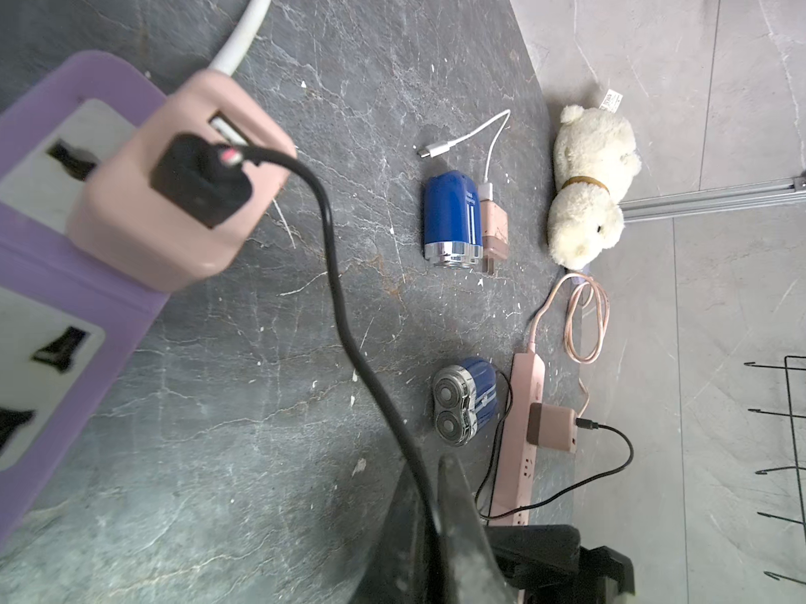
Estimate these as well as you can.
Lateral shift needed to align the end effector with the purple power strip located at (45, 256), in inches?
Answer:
left 3.7
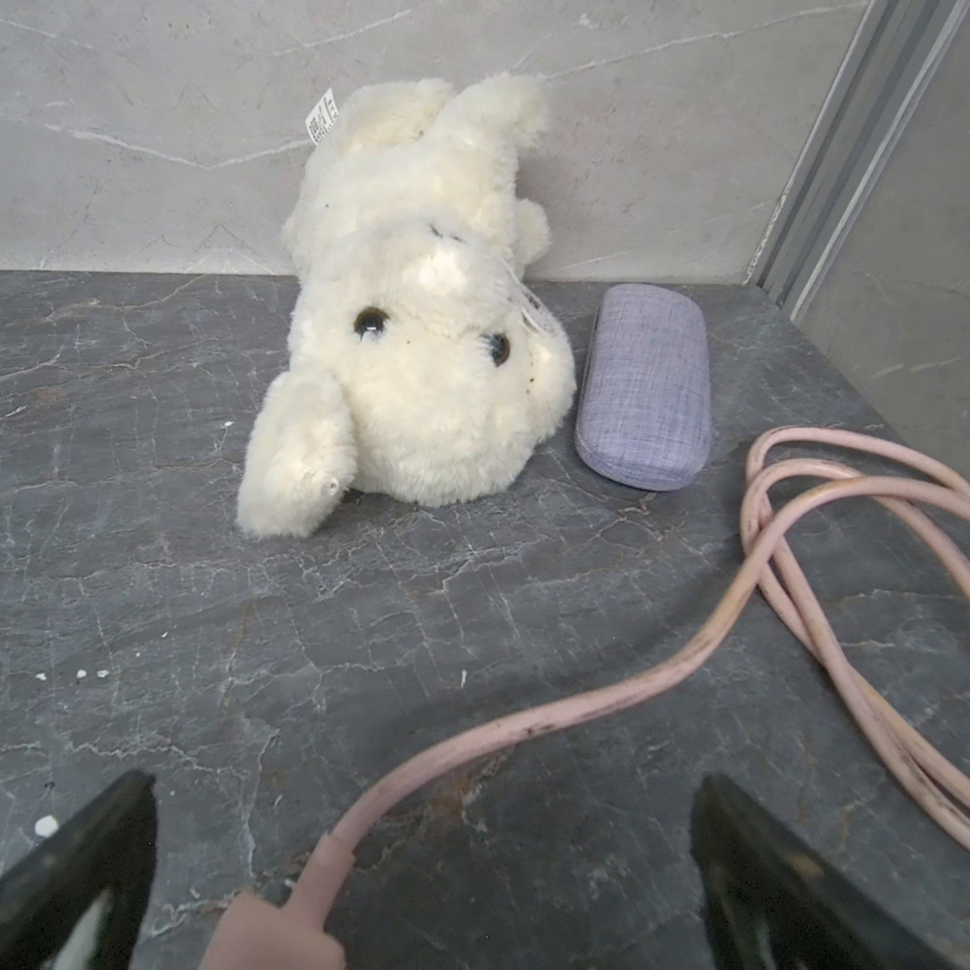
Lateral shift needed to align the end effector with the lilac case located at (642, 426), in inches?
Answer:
right 3.8
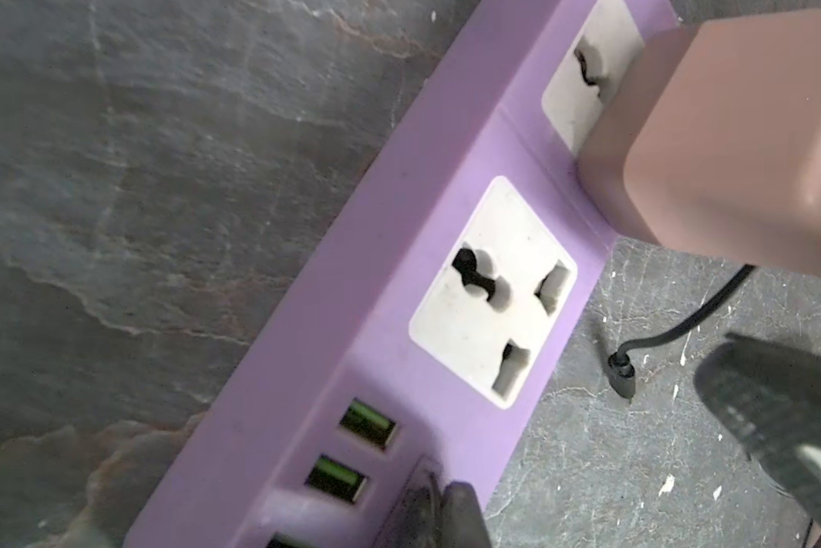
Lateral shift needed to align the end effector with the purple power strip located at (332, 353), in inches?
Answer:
left 0.7
